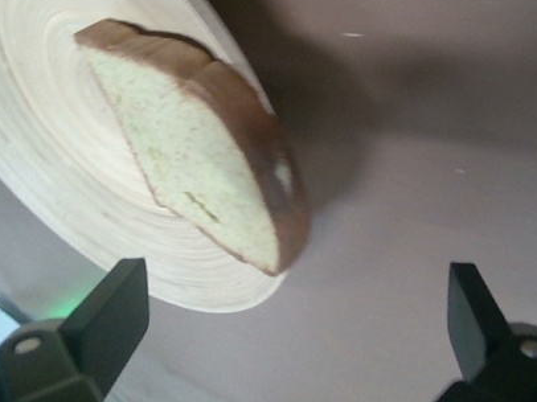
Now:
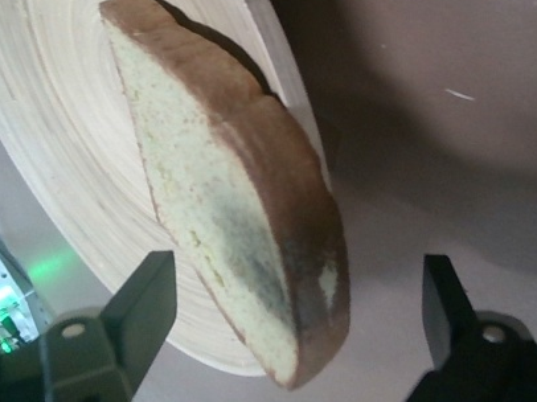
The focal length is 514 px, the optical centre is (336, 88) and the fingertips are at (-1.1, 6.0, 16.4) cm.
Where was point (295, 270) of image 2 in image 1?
[258, 167]
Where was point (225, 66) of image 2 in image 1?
[181, 50]
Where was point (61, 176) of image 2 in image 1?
[65, 199]
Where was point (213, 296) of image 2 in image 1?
[214, 239]
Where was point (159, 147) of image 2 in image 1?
[146, 133]
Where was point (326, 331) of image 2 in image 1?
[291, 213]
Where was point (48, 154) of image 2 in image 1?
[49, 183]
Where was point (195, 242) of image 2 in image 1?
[189, 199]
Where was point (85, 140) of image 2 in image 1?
[79, 162]
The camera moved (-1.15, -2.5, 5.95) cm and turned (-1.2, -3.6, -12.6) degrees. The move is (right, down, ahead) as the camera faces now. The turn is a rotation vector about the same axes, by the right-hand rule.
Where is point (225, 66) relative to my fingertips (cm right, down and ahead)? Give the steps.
Match in image 1: (181, 50)
Lens distortion: small
Without the rotation = (181, 50) rotated by (1.2, 3.6, 12.6) degrees = (228, 11)
Parallax in y = 11 - 66 = -55 px
Pixels from centre = 11 - 88 = -77 px
Depth = (focal length * move down - pixels from centre * move ahead) / parallax = (514 * (-2.5) - (-77) * 5.95) / (-55) = (-1285 - (-458.15)) / (-55) = -826.85 / (-55) = 15.0 cm
Right of the camera = (x - centre x) * depth / focal length = (225 - 336) * 15.0 / 514 = -3.2 cm
Down from the camera = (y - centre y) * depth / focal length = (66 - 88) * 15.0 / 514 = -0.6 cm
From the fingertips = (right, down, depth) - fingertips = (-3.2, -0.6, 15.0) - (-1.1, 6.0, 16.4) = (-2.1, -6.6, -1.4) cm
Between the fingers? no
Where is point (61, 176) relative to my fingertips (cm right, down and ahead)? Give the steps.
Match in image 1: (65, 199)
Lens distortion: small
Without the rotation = (65, 199) rotated by (1.2, 3.6, 12.6) degrees = (90, 128)
Parallax in y = 128 - 176 = -48 px
Pixels from centre = 128 - 88 = 40 px
Depth = (focal length * move down - pixels from centre * move ahead) / parallax = (514 * (-2.5) - 40 * 5.95) / (-48) = (-1285 - 238) / (-48) = -1523 / (-48) = 31.7 cm
Right of the camera: about -17.2 cm
Down from the camera: about 5.5 cm
From the fingertips = (right, down, depth) - fingertips = (-17.2, 5.5, 31.7) - (-1.1, 6.0, 16.4) = (-16.1, -0.5, 15.3) cm
Between the fingers? no
